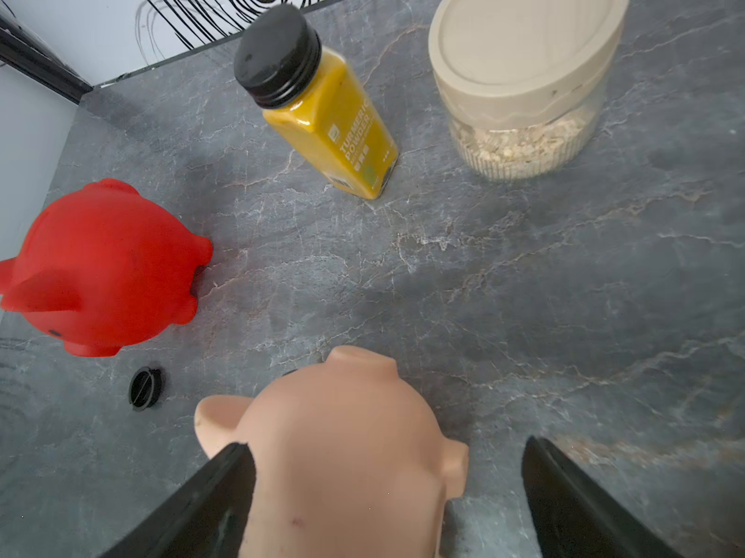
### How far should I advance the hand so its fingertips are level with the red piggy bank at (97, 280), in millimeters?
122

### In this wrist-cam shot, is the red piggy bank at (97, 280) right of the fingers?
No.

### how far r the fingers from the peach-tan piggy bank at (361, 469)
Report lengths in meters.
0.019

